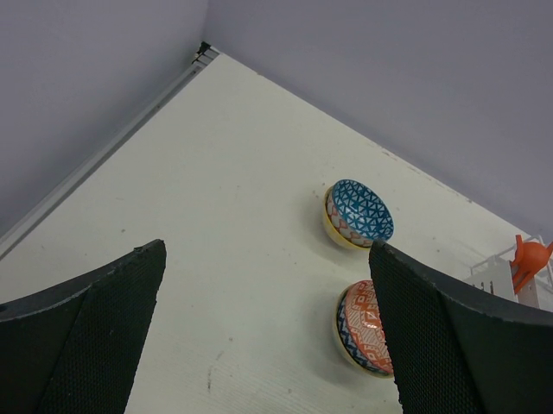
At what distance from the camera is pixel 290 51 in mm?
690

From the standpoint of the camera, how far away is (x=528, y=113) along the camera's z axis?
2.087 ft

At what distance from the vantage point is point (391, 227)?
527mm

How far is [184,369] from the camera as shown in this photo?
1.207 ft

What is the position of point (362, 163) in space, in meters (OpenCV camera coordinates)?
(0.166, -0.096, 0.695)

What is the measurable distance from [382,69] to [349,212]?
1.015 feet

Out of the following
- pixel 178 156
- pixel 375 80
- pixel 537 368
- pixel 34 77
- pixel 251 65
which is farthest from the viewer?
pixel 251 65

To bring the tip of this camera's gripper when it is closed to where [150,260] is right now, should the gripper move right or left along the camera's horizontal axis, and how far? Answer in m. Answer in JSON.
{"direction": "left", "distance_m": 0.045}

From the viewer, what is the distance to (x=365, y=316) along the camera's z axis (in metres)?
0.40

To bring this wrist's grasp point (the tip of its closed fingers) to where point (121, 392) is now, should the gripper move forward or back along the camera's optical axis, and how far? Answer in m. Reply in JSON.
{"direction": "back", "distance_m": 0.036}

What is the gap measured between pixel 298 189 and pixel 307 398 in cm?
31.9

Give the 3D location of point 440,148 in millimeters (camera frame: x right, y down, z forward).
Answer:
(350, -135, 741)

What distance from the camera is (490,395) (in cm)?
6.5

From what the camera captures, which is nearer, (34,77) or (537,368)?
(537,368)

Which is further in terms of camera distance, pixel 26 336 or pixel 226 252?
pixel 226 252

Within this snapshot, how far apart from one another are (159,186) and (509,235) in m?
0.76

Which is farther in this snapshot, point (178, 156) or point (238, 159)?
point (238, 159)

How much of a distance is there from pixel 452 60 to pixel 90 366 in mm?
710

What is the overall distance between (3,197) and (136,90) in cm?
26.6

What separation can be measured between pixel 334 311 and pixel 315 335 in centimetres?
5.4

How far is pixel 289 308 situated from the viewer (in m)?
0.46

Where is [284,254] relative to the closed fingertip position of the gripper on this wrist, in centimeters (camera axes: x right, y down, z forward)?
(1.2, 4.1, 35.2)

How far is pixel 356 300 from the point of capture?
0.41 meters

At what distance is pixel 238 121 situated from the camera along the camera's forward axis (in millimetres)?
620

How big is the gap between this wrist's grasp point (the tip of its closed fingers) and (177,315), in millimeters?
291

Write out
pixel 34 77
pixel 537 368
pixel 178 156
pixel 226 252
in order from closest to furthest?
pixel 537 368, pixel 34 77, pixel 226 252, pixel 178 156

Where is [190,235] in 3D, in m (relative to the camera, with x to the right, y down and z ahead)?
(-0.124, 0.036, 0.458)
